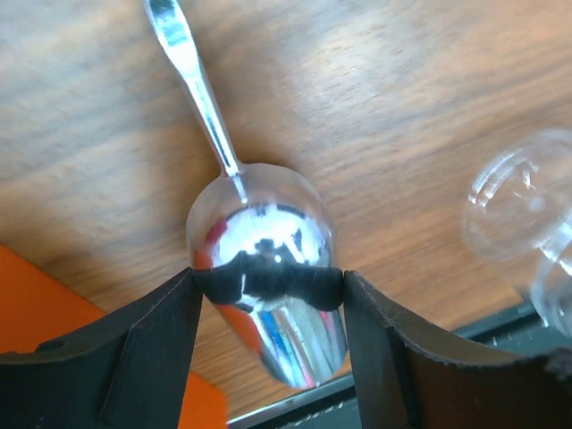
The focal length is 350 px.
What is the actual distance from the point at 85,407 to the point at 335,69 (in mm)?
133

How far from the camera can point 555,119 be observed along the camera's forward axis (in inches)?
6.83

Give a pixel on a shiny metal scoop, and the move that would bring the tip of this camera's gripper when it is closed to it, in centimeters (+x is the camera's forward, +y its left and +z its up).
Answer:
(259, 223), offset (-2.4, 0.3, 2.2)

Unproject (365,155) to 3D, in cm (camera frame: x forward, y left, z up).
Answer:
(16.1, -3.4, 2.8)

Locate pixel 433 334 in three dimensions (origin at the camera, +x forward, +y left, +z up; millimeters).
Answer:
(80, -33, -27)

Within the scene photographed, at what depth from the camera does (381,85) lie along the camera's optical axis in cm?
14.7

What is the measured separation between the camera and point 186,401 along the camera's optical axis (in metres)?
0.185

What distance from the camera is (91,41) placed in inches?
4.66

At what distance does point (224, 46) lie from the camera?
12.8 centimetres

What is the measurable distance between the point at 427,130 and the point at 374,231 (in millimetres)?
56

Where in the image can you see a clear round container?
(527, 206)

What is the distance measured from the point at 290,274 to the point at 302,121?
65mm

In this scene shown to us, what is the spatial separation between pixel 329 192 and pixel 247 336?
0.075 meters

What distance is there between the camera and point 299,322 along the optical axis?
13.4 centimetres

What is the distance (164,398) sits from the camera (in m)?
0.101

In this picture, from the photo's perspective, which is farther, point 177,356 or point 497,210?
point 497,210

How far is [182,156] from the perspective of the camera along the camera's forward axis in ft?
0.472

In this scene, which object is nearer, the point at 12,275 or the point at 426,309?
the point at 12,275
